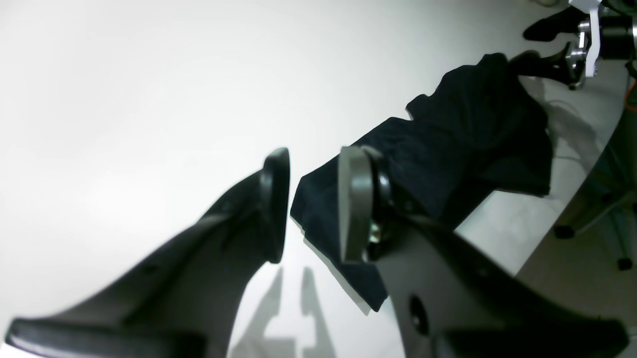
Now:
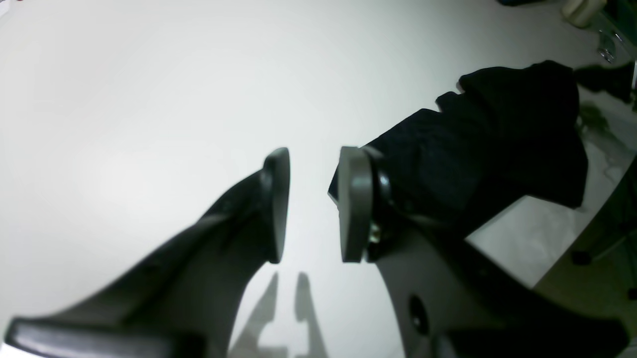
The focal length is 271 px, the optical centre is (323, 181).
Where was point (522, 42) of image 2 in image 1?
[492, 27]
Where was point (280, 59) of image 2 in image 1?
[246, 64]
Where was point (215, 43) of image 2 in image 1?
[174, 52]
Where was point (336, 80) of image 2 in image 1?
[307, 81]
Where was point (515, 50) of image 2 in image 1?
[486, 36]
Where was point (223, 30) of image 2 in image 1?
[182, 36]
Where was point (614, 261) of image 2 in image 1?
[596, 232]
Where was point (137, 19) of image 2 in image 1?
[87, 32]
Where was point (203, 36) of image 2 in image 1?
[161, 44]
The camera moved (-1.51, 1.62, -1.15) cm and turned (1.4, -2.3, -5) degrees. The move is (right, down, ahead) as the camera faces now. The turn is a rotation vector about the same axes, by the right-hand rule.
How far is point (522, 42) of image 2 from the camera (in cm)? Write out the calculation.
Match in image 1: (492, 27)
Lens distortion: small
With the camera's turn undone = (492, 27) rotated by (-1.4, 2.3, 5) degrees = (518, 48)
Disparity in y = 48 - 42 = 6 px, too small to triangulate
Depth by eye ≈ 50.9 cm
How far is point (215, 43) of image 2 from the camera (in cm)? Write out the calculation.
Match in image 1: (174, 52)
Lens distortion: small
With the camera's turn undone = (174, 52) rotated by (-1.4, 2.3, 5) degrees = (201, 51)
Disparity in x = 201 - 215 = -14 px
Pixels from centre = 201 - 323 = -122 px
Depth = (focal length · move right - pixels from centre · move ahead) / disparity = (271 · (-1.51) - (-122) · (-1.15)) / (-14) = (-409.21 - 140.3) / (-14) = -549.51 / (-14) = 39.3 cm
